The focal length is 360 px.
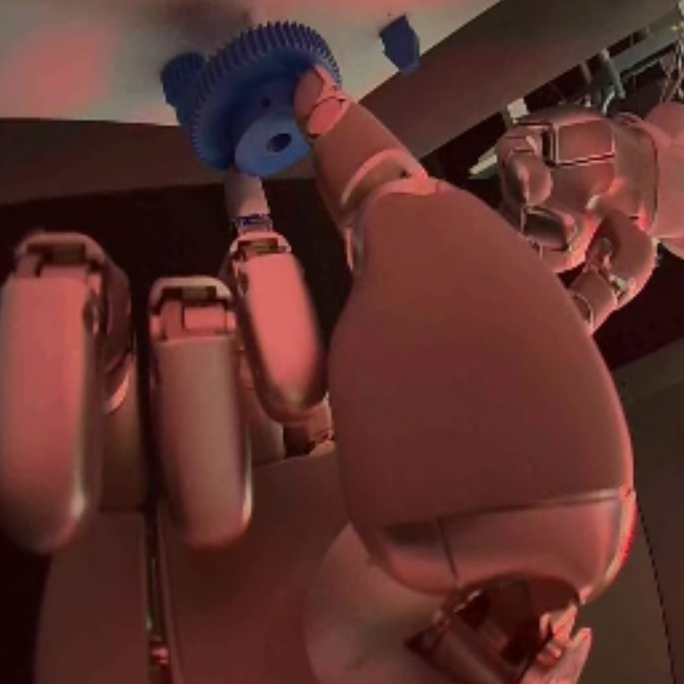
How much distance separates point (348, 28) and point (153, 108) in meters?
0.107

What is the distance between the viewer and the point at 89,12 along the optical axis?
77mm

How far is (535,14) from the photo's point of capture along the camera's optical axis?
218 mm

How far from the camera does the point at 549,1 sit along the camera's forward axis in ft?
0.653

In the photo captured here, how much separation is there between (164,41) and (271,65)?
0.052 meters

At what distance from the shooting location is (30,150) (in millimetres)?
125

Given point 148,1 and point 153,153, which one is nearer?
point 148,1

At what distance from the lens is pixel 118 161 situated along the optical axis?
0.182 meters

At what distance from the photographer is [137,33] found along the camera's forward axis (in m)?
0.097

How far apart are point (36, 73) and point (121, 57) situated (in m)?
0.034

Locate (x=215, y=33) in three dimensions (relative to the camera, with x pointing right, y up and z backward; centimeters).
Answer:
(-5.4, 10.0, -11.8)

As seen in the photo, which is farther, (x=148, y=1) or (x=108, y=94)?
(x=108, y=94)

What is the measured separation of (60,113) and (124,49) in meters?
0.041

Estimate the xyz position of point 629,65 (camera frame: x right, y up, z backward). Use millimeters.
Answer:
(988, 683, -818)

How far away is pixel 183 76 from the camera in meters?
0.122

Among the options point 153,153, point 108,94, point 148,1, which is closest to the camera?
point 148,1

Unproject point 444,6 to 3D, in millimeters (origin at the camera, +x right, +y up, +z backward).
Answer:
(63, 156, -167)

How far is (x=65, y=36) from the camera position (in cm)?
7.9

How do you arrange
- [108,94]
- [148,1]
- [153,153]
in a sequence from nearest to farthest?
1. [148,1]
2. [108,94]
3. [153,153]

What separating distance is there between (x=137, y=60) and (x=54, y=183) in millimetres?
101

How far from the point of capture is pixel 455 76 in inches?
11.40

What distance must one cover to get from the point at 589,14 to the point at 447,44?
19.6 cm
